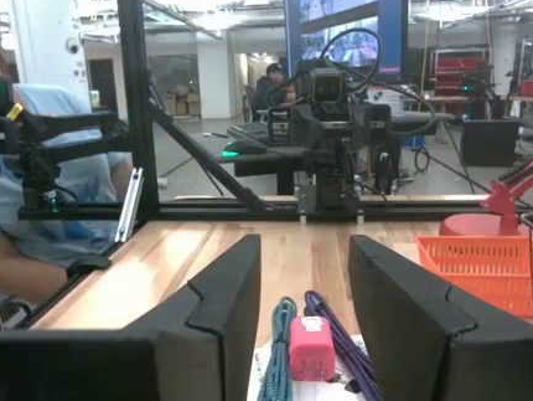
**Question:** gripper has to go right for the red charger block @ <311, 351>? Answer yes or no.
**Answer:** yes

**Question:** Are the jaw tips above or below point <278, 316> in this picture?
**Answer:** The jaw tips appear above point <278, 316> in the picture.

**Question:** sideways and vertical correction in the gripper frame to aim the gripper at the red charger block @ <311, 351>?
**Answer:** You'd move 22mm right and 175mm down.

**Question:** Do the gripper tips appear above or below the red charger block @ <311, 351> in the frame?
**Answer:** The gripper tips appear above the red charger block @ <311, 351> in the frame.

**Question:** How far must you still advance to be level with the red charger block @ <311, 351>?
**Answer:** Around 146mm forward.

